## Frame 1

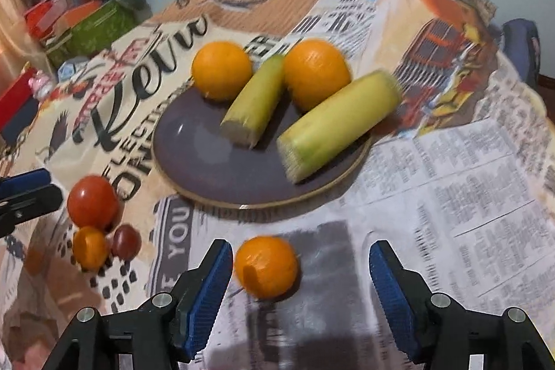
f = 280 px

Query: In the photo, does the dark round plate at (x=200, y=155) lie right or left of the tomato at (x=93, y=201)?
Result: right
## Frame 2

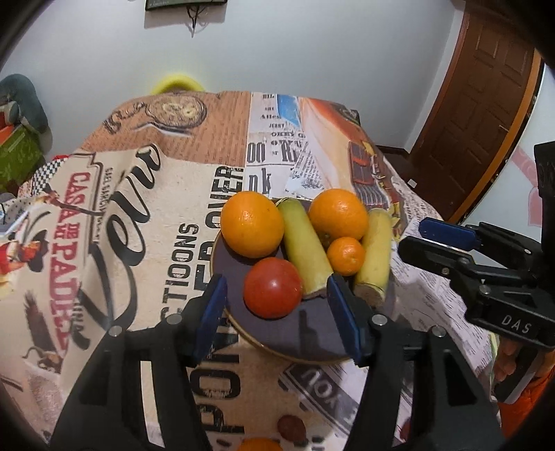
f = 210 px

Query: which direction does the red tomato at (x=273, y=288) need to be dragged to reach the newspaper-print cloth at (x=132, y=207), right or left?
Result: left
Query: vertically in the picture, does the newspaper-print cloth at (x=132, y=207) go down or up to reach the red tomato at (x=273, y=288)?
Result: down
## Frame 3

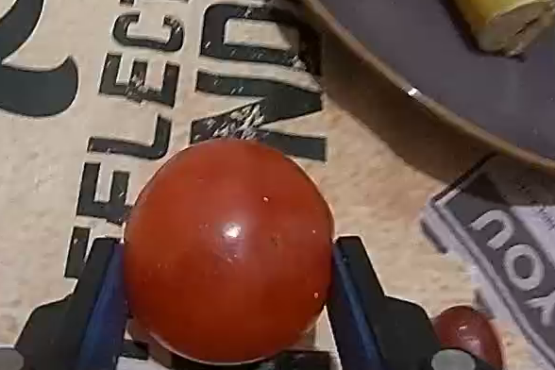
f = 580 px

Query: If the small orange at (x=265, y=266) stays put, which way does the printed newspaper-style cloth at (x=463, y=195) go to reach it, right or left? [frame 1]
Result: left
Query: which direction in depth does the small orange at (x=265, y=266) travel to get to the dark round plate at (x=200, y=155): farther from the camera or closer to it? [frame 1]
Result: farther
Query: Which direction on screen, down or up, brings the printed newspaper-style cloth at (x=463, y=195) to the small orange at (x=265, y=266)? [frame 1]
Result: down
